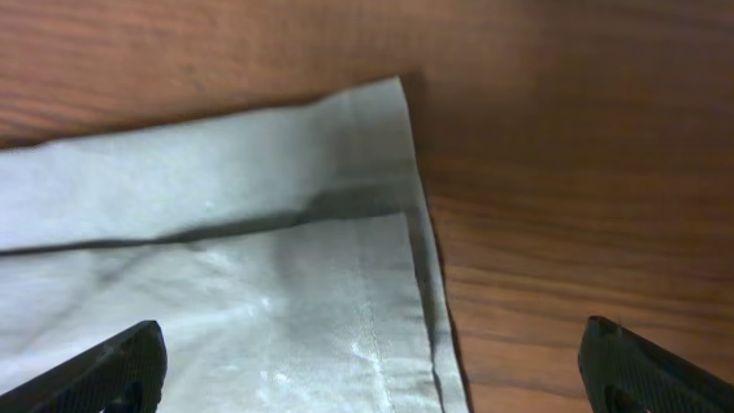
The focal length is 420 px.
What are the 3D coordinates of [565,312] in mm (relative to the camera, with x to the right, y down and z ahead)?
(74, 39, 156)

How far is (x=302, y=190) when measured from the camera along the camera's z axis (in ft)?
0.531

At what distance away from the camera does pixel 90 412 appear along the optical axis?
0.243ft

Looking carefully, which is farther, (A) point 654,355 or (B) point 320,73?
(B) point 320,73

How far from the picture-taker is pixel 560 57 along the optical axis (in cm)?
16.0

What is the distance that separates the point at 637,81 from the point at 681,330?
0.310ft

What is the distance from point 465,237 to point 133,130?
0.136 meters

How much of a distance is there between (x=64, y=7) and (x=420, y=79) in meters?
0.148

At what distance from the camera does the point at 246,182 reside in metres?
0.161

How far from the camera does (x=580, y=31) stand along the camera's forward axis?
16.0 centimetres

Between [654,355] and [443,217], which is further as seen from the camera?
[443,217]

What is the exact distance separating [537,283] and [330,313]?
0.256 feet

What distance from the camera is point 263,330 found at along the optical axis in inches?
6.27

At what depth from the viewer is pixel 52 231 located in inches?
6.39

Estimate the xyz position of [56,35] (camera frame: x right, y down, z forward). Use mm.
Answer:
(-126, -69, 169)

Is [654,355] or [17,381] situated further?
[17,381]

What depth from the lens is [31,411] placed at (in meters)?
0.062

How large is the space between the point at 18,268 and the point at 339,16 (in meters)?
0.158

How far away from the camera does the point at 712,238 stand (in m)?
0.155

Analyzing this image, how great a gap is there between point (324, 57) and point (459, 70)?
0.173 feet

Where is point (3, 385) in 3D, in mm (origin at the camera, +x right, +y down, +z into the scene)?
(-139, 68, 161)
